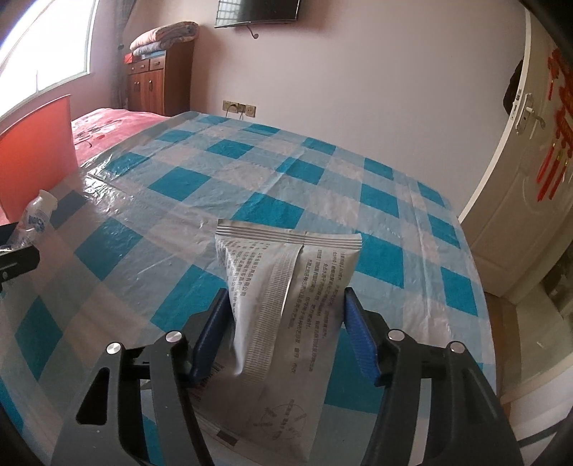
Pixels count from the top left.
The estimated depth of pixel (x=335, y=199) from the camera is 25.3 centimeters.
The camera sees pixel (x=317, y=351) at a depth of 9.2 centimeters.
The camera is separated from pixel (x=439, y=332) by 14.8 centimeters.
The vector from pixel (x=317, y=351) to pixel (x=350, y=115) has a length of 139.7 centimeters.
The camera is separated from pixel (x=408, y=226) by 24.9 centimeters.
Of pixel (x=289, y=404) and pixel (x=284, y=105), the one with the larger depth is pixel (x=284, y=105).
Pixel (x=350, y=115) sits 117.5 centimeters from the camera.
